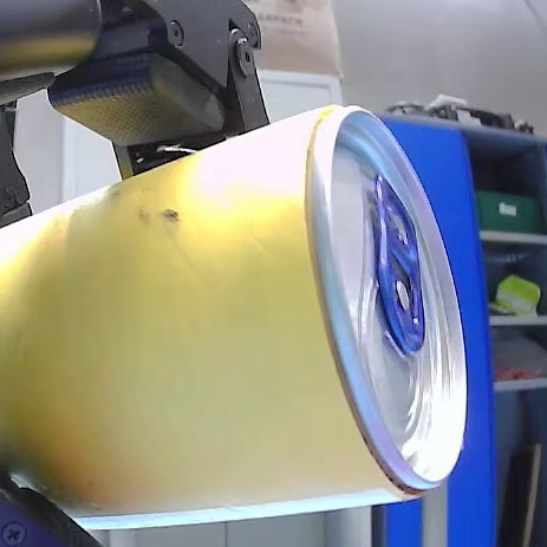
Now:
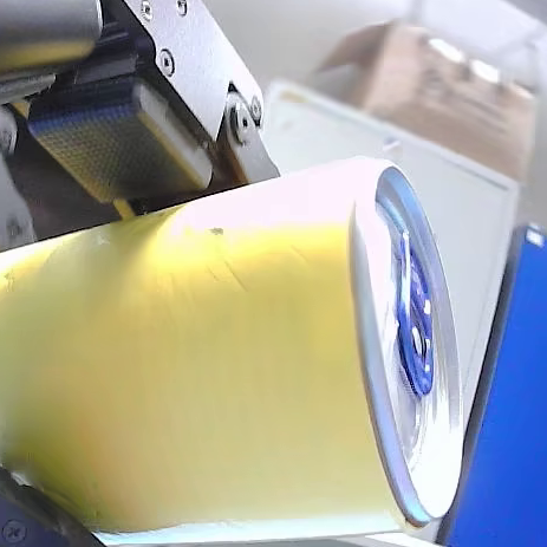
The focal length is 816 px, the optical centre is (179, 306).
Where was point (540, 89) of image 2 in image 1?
out of view
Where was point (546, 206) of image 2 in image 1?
[372, 91]
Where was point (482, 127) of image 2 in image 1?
[284, 37]
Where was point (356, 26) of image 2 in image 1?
out of view
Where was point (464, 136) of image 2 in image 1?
[269, 51]
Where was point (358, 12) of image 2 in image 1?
out of view
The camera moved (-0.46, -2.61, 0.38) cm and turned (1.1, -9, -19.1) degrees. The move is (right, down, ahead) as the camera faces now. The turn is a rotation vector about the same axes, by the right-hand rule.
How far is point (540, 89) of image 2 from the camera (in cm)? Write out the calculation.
In image 1: out of view, so can't triangulate
Depth by eye ≈ 303.9 cm
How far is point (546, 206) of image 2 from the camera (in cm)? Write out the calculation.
In image 1: (372, 91)
Lens distortion: too large to triangulate
Depth by eye ≈ 293.3 cm
